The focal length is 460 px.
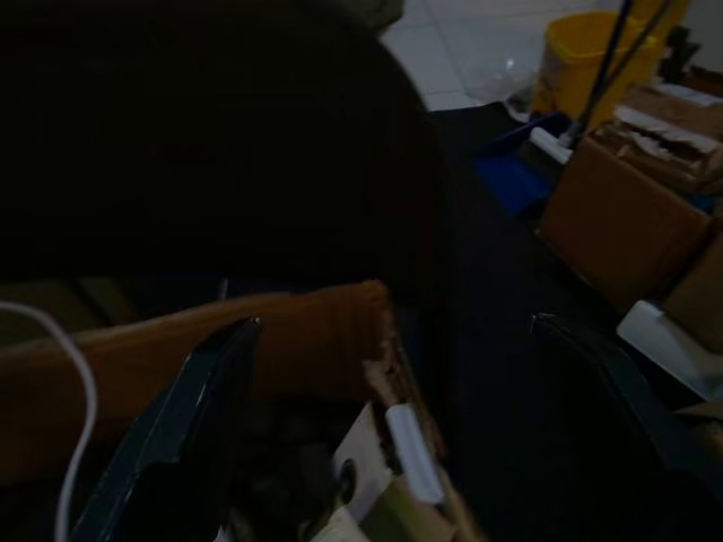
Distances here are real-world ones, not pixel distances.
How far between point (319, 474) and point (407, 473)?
0.088 metres

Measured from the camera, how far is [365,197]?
0.290 m

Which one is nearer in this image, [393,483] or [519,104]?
[393,483]

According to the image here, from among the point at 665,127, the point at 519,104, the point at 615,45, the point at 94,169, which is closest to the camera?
the point at 94,169

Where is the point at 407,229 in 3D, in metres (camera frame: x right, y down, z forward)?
(0.028, -0.022, 0.296)

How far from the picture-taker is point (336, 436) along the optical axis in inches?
12.79

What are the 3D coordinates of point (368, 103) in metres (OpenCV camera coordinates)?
(0.003, -0.095, 0.270)

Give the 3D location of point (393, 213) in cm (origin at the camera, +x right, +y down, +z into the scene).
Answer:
(1.9, -3.2, 29.3)

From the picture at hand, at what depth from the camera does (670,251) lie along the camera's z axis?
75.2 cm

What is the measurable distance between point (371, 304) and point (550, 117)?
3.557ft

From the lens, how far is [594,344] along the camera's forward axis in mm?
92

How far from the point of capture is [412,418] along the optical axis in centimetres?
24.3

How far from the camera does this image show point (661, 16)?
0.896 metres

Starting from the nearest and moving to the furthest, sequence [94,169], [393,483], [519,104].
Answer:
[393,483]
[94,169]
[519,104]

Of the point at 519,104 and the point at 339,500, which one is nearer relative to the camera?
the point at 339,500

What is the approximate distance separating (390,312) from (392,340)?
23 mm

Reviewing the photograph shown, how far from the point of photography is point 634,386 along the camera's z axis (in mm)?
78

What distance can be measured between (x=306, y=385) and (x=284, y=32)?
23.7cm

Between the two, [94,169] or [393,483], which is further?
[94,169]

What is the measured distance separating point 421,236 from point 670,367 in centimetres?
69.7

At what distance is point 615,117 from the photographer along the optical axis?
800 mm

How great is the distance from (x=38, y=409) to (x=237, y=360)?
1.020 feet

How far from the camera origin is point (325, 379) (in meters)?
0.343
